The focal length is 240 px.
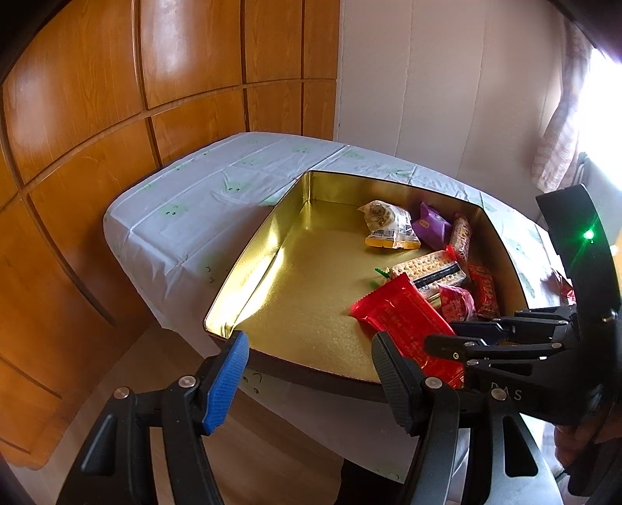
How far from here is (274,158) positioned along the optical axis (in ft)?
1.58

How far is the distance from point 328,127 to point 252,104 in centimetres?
67.7

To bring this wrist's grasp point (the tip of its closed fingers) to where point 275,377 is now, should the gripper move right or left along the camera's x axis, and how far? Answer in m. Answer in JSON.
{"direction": "left", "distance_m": 0.027}

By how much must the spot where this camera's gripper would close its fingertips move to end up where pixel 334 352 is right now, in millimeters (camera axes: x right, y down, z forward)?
(22, 34, 62)

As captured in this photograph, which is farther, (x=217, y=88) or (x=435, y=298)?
(x=217, y=88)

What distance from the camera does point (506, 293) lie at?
0.639 feet

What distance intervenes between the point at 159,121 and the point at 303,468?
1.03 m

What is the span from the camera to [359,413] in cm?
15.8

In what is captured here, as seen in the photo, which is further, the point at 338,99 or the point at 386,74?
the point at 338,99

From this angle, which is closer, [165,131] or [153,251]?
[153,251]

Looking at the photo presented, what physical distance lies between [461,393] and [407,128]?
4.665ft

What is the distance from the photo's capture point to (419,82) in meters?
0.87

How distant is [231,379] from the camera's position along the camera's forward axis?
87 mm

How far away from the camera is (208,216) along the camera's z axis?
32.9 centimetres

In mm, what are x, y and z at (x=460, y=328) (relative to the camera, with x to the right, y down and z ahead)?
(125, 47, 165)

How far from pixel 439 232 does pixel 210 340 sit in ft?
0.97

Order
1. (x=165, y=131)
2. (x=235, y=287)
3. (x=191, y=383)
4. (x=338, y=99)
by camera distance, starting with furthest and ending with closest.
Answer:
1. (x=338, y=99)
2. (x=165, y=131)
3. (x=235, y=287)
4. (x=191, y=383)

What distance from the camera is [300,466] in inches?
19.66

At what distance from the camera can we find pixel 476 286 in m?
0.22

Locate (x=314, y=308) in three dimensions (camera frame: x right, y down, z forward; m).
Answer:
(0.005, 0.035, 0.223)

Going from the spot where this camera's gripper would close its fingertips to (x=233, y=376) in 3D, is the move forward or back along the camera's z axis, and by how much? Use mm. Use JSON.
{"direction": "back", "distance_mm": 40}

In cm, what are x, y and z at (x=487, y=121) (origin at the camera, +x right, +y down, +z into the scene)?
(92.6, -77.6, 79.4)

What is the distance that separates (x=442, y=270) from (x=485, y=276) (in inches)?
2.51

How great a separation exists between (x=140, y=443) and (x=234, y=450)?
0.68m

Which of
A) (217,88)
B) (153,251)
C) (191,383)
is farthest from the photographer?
(217,88)

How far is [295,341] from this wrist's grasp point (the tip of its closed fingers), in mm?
74

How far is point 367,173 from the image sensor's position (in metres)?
0.43
